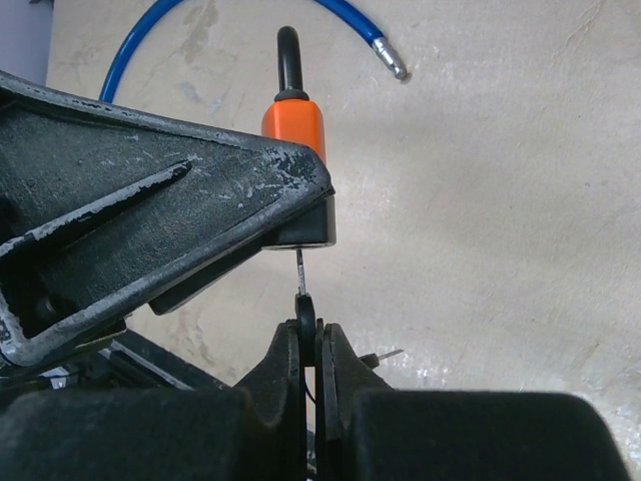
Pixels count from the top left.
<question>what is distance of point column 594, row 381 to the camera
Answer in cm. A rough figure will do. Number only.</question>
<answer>24</answer>
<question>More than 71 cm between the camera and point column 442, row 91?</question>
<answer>no</answer>
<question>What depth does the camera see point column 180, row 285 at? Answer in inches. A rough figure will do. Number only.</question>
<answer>6</answer>
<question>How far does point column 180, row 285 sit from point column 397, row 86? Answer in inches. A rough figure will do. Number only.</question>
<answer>9</answer>
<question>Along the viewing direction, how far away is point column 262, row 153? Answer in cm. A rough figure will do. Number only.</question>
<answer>11</answer>
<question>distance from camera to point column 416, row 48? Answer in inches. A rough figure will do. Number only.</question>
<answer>12</answer>
